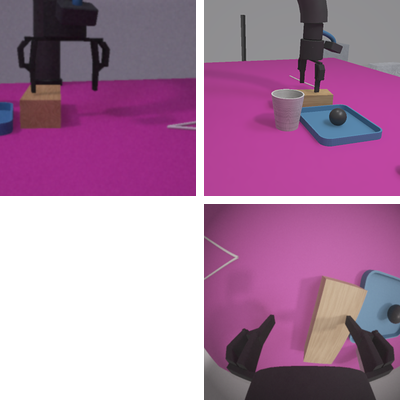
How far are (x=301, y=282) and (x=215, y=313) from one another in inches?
10.75

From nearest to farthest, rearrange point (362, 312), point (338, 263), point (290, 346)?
point (338, 263) < point (362, 312) < point (290, 346)

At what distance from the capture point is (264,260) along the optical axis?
145 millimetres

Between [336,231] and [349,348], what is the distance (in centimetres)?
25.3

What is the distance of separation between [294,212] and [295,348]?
277 mm

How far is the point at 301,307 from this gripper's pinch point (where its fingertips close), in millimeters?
50

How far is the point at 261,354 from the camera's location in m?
0.237

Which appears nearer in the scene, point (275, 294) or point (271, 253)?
point (271, 253)

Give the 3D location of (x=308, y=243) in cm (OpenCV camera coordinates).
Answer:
(0.8, -9.1, 12.9)

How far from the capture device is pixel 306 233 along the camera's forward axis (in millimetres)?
123

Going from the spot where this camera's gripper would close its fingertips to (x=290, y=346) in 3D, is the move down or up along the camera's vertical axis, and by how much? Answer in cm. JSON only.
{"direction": "down", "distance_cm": 7.9}

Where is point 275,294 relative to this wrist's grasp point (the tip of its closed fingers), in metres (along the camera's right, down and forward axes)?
(-0.057, -0.037, 0.042)

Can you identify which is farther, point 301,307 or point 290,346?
point 290,346

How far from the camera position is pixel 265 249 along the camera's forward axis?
0.138m

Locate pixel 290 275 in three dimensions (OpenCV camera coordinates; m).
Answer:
(-0.019, -0.043, 0.150)

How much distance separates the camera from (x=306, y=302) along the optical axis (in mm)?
165

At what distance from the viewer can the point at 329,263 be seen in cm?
13.7

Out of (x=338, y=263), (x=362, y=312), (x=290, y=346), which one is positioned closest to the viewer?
(x=338, y=263)

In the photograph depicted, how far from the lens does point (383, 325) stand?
165mm

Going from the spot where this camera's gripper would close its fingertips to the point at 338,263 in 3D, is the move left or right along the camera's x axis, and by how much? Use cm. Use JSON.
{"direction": "right", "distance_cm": 4.6}

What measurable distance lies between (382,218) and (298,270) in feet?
0.679

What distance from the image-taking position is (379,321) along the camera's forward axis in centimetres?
16.2

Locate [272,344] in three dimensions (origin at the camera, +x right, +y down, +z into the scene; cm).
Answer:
(-7.6, 10.2, 21.3)

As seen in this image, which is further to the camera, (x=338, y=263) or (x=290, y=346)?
(x=290, y=346)

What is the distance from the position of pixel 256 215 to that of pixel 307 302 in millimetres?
196

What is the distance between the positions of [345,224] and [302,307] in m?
0.165

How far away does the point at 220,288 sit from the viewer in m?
0.172
